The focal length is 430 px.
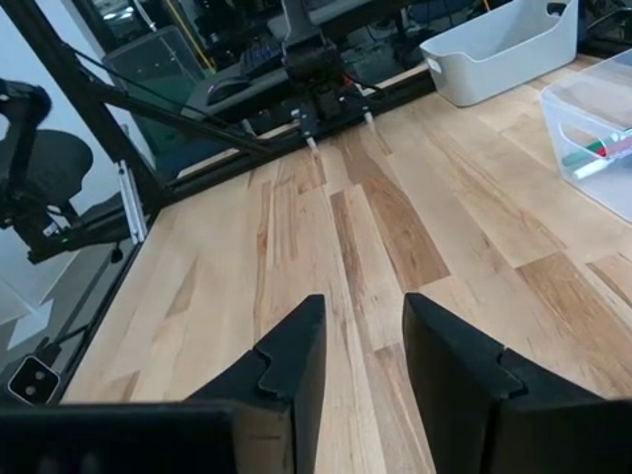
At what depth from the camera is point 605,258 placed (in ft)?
0.987

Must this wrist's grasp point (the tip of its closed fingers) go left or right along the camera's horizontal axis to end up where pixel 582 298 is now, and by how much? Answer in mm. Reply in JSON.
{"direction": "right", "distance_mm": 168}

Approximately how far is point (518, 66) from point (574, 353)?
0.466 meters

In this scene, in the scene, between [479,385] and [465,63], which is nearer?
[479,385]

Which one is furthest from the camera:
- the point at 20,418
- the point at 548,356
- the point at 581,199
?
the point at 581,199

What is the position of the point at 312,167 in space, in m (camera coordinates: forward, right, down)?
(0.665, -0.004, -0.108)

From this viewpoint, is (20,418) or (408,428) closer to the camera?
(20,418)

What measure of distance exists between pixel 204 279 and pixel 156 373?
135 millimetres

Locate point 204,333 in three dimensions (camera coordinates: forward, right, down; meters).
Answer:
(0.431, -0.111, 0.097)

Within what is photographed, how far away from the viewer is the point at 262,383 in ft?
0.206

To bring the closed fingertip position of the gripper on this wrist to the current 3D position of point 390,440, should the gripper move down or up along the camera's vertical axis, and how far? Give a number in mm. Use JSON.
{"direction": "down", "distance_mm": 107}

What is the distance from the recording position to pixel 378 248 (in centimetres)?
42.5

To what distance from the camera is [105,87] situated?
68.6 cm

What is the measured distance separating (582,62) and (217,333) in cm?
59.3

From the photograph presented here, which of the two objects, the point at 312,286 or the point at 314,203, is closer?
the point at 312,286

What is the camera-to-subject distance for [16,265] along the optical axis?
9.257ft

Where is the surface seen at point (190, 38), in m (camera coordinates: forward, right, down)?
(2.617, -0.767, -1.211)

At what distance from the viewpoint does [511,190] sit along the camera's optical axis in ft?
1.352

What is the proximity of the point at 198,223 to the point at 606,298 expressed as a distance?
0.554 metres

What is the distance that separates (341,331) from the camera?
355mm

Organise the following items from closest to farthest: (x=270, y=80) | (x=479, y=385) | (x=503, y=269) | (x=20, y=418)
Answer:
(x=20, y=418), (x=479, y=385), (x=503, y=269), (x=270, y=80)

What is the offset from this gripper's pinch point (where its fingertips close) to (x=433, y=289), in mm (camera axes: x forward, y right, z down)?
(240, 83, 24)

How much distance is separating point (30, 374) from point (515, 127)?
1.946 ft

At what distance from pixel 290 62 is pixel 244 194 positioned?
0.727 feet

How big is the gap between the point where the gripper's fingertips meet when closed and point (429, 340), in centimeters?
2.9

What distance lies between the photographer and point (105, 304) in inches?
22.75

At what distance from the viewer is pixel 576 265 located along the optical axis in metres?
0.307
